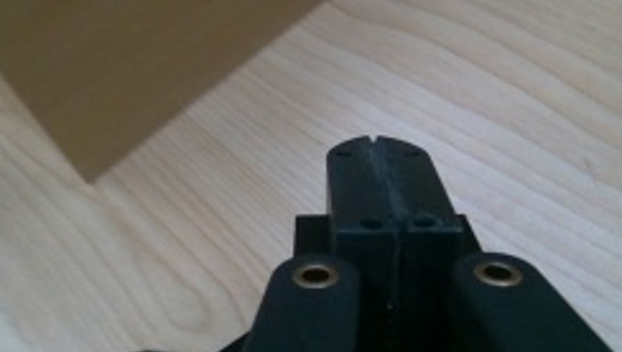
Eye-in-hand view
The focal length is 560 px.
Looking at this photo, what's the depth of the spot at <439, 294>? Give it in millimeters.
about 79mm
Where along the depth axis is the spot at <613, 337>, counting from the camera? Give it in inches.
about 5.2in
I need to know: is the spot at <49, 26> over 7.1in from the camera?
no
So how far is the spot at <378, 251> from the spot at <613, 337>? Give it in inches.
about 3.5in
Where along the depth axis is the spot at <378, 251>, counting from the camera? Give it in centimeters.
about 7.7cm
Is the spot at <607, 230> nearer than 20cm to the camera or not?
yes
